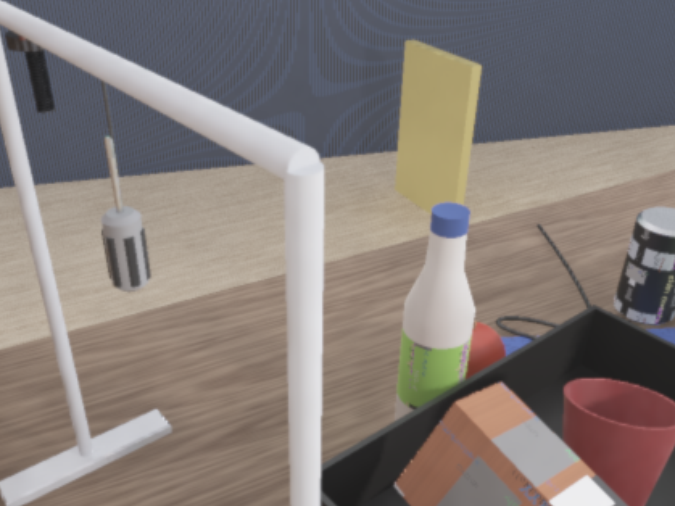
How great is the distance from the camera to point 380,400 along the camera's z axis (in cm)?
72.6

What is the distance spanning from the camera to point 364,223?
2821 mm

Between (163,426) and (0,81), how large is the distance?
35.3 centimetres

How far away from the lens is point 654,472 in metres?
0.554

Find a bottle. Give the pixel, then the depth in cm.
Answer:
(437, 315), 60.3 cm

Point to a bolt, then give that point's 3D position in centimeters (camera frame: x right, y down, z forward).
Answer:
[36, 71], at (-17.9, -10.8, 41.4)

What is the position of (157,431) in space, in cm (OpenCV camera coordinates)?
(-17.2, 17.0, 66.2)

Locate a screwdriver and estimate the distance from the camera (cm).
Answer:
(124, 237), 35.2 cm

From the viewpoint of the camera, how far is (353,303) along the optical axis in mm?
877

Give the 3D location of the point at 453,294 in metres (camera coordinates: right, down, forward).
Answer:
(0.095, 0.034, 0.601)

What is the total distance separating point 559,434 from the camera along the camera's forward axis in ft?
2.260

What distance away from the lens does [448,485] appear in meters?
0.489

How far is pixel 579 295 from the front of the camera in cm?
90.4

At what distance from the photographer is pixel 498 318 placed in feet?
2.784
